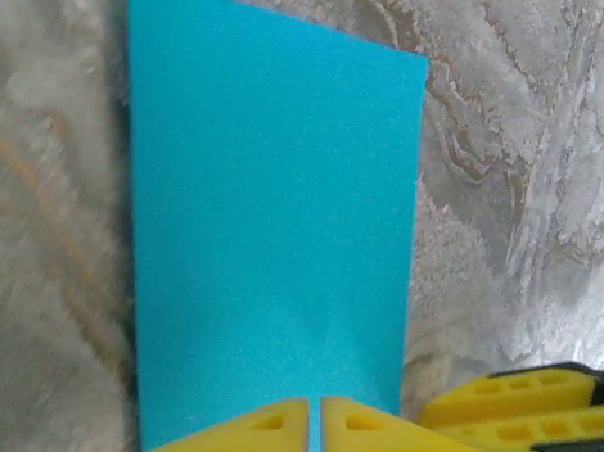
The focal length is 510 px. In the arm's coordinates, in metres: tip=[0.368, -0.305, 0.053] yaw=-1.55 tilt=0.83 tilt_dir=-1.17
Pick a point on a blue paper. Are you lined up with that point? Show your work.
Blue paper: at (275, 123)
Where the gripper would land, going straight down: (210, 372)
Error right in the image ≈ 0.019 m
Error up in the image ≈ 0.057 m
Image right, in the arm's axes = (cos(yaw), sin(yaw)) = (cos(-1.55), sin(-1.55)) = (0.021, -1.000)
Image up, in the arm's axes = (-sin(yaw), cos(yaw)) = (1.000, 0.021)
Move = error right · image right + error up · image up = 0.019 · (0.021, -1.000) + 0.057 · (1.000, 0.021) = (0.057, -0.018) m
Target = tip + move = (0.368, -0.305) + (0.057, -0.018) = (0.425, -0.323) m
Length of the move = √(0.057² + (-0.018)²) = 0.060 m
Lined up (within 0.02 m)? 0.060 ≥ 0.02, so no
